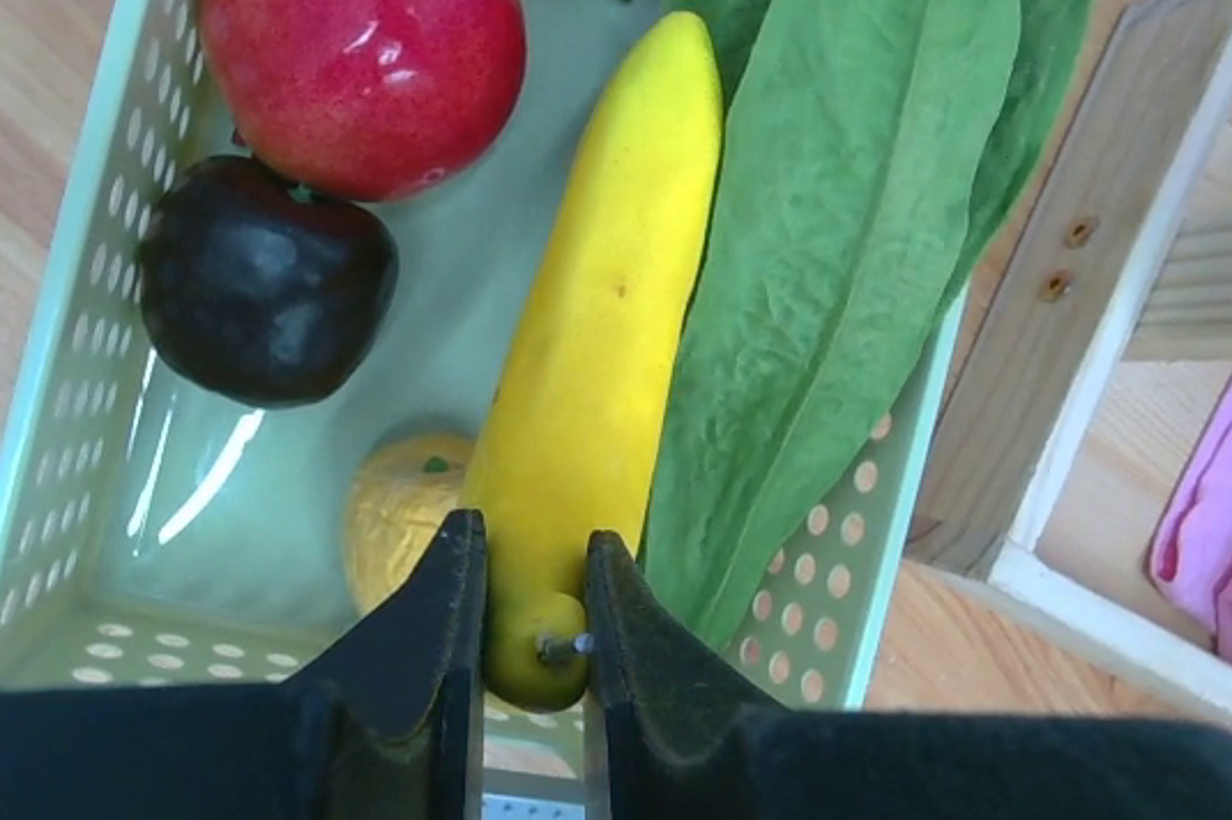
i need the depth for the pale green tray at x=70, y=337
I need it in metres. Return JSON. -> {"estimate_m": 0.183}
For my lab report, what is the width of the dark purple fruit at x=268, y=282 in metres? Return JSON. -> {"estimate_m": 0.059}
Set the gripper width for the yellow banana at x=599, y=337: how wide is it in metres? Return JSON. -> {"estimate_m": 0.030}
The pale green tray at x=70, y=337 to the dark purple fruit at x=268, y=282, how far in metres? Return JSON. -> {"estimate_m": 0.045}
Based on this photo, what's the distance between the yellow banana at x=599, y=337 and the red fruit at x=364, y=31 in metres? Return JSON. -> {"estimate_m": 0.095}
